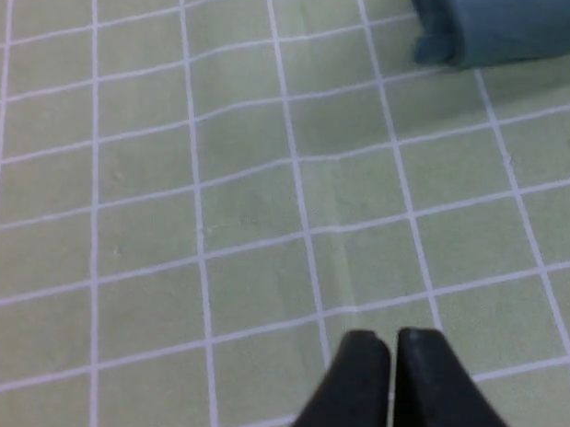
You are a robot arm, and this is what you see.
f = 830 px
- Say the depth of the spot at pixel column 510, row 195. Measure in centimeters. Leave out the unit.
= 36.1
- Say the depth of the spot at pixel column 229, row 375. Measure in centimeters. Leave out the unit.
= 34.4
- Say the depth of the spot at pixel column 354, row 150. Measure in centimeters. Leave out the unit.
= 38.8
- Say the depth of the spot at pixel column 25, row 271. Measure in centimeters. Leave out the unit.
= 38.9
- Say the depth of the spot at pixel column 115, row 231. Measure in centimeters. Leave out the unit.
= 39.1
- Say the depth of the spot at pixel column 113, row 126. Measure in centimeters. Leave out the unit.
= 42.3
